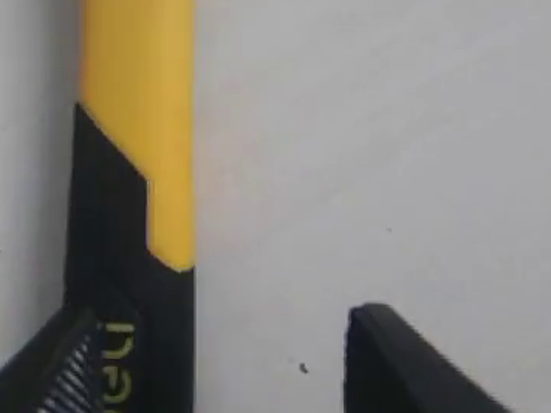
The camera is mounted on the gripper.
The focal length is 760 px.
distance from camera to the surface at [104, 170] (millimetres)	157
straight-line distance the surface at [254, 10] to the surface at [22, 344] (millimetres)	98
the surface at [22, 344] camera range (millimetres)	185
